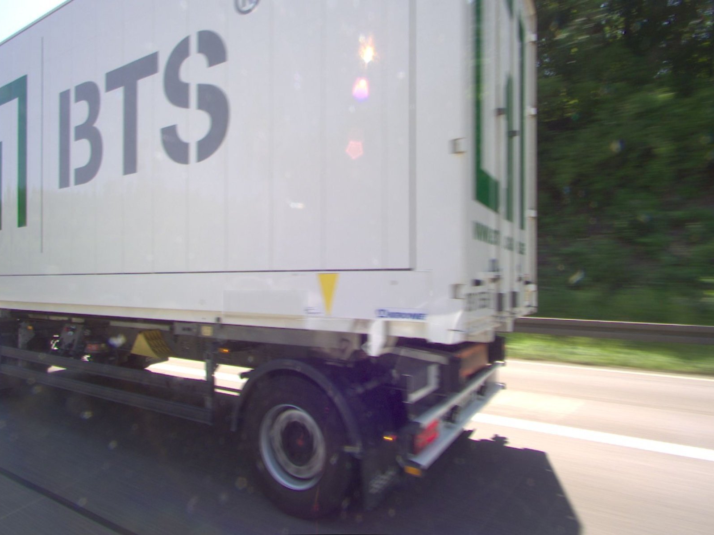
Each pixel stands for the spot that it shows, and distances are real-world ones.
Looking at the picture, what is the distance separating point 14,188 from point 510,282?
200 inches

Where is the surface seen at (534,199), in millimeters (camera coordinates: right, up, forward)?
(813, 300, 2054)

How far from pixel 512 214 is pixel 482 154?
1.08 ft

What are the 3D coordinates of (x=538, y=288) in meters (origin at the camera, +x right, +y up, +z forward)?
(0.82, -0.09, 2.01)

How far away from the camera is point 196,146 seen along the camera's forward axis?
3135 mm

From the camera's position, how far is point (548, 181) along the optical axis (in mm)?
2020

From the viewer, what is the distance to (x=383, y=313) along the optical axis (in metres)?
2.38

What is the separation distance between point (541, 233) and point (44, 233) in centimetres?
448

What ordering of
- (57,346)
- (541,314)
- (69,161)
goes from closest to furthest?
1. (541,314)
2. (69,161)
3. (57,346)

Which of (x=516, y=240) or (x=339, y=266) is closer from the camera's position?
(x=516, y=240)

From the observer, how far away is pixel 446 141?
7.40 feet

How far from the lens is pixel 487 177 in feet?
7.10

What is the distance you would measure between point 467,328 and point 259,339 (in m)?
1.39

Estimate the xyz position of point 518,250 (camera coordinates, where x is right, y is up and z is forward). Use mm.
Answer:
(748, 73, 2065)

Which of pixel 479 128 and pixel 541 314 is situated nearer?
pixel 541 314

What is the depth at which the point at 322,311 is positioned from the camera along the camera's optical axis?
257cm

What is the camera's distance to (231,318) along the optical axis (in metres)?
3.02

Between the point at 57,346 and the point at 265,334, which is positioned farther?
the point at 57,346

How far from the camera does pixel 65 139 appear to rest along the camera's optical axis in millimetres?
3999

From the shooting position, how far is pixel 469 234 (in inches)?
86.2

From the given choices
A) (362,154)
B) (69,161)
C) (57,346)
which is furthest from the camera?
(57,346)

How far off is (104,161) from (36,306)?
1810 mm

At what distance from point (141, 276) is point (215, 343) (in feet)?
2.78
